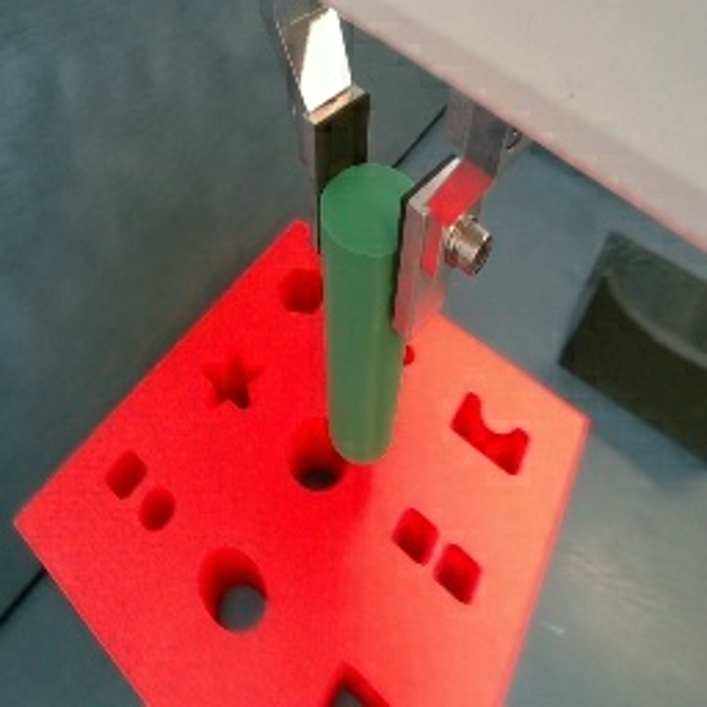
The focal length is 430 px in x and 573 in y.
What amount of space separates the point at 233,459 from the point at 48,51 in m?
0.22

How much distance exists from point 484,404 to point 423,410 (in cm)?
3.8

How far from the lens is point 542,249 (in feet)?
1.34

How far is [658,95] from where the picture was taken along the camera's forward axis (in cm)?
5.7

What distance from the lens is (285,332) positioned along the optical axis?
284mm

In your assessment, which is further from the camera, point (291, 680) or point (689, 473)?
point (689, 473)

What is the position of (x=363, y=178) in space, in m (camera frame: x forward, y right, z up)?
(0.135, 0.006, 0.042)

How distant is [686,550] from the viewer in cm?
28.0

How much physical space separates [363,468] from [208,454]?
0.284 feet

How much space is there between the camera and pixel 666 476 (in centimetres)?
30.5

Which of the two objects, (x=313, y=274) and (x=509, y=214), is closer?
(x=313, y=274)

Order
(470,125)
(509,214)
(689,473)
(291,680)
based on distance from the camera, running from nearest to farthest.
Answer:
(470,125) → (291,680) → (689,473) → (509,214)

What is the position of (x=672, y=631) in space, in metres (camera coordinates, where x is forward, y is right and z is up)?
(0.257, 0.196, -0.124)

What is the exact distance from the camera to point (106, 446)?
0.790 feet

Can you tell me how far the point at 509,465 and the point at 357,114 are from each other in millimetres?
195

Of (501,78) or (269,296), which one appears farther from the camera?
(269,296)

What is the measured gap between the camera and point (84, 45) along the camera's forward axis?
0.27 m

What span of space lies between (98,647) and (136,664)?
6.5cm

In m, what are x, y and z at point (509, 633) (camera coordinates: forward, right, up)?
(0.205, 0.078, -0.099)

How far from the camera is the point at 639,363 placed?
303 millimetres

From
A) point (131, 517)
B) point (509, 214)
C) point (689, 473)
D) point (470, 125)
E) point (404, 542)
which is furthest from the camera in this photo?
point (509, 214)

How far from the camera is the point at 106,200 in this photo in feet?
0.90

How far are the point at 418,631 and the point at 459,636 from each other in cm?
2.0
